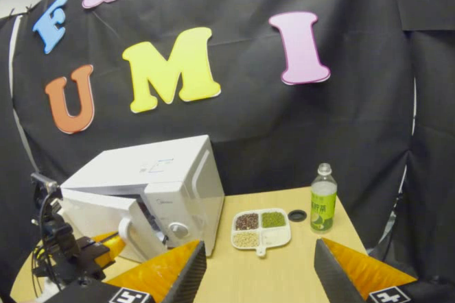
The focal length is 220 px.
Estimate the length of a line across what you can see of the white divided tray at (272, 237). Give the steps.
Physical size ≈ 16.1 cm
Edge pixels: (231, 235), (290, 230)
Apparent size = sqrt((290 - 231)^2 + (235 - 230)^2) = 59 px
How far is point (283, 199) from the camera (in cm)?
71.8
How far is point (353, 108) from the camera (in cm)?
72.2
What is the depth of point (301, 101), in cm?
72.1
